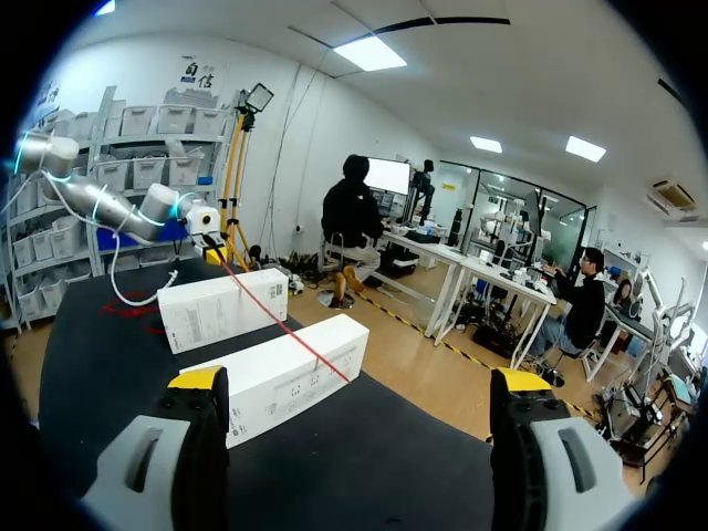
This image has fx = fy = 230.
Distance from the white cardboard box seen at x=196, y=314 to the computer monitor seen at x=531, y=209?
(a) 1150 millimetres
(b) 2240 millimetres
b
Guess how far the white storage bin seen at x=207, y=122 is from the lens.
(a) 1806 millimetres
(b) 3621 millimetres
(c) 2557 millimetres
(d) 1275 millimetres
d
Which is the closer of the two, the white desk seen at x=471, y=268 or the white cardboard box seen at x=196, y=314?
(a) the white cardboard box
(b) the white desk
a
